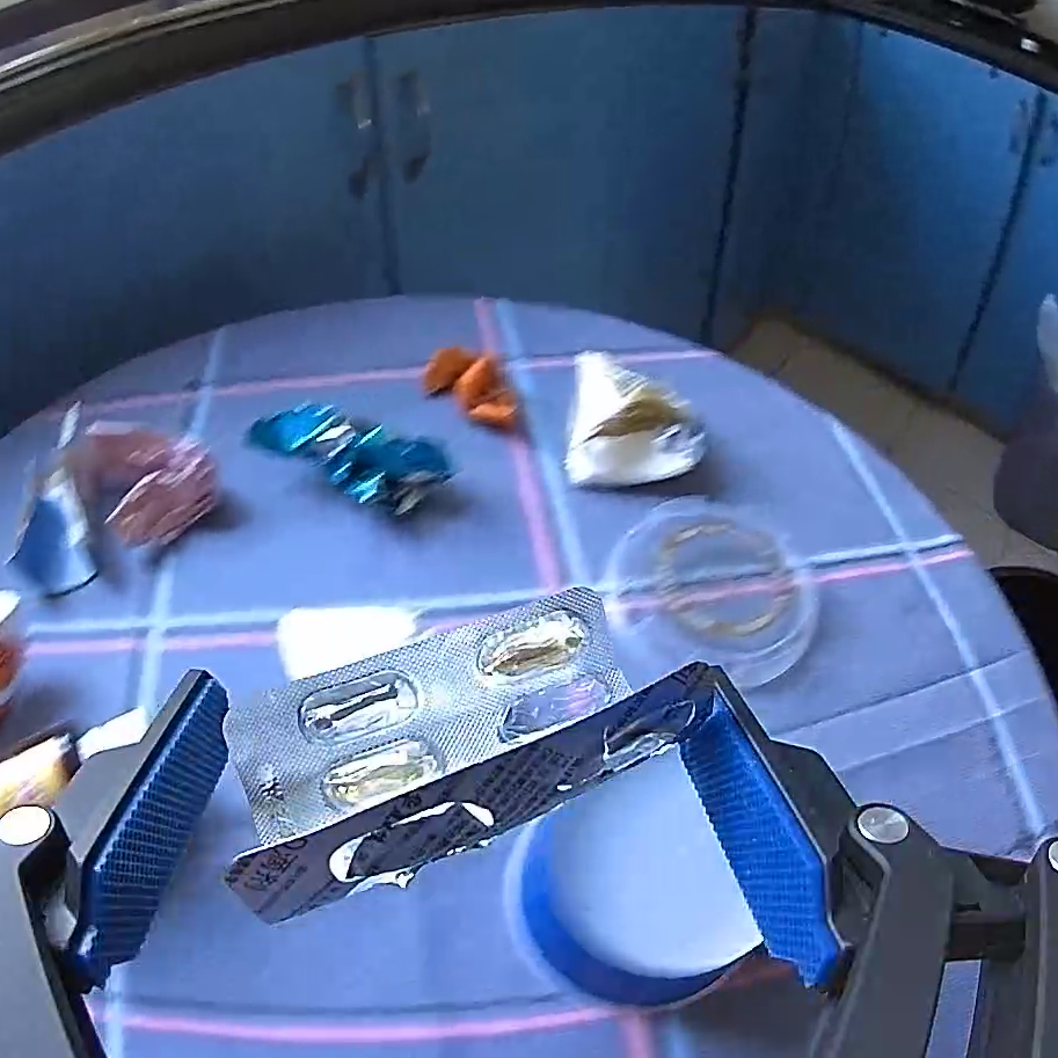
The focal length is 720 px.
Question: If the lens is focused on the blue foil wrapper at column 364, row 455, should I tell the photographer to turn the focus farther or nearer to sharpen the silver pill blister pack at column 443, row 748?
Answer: nearer

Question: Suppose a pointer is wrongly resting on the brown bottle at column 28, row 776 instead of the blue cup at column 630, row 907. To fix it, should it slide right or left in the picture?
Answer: right

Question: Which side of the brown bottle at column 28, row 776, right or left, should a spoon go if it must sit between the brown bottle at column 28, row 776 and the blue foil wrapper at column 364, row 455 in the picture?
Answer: right

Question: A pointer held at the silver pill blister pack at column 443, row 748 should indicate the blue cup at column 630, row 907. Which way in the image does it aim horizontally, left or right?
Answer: right

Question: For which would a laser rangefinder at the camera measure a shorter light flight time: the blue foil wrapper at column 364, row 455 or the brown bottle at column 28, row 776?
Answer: the brown bottle

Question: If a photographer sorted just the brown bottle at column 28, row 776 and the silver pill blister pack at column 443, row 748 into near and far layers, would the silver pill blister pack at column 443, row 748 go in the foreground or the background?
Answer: the foreground

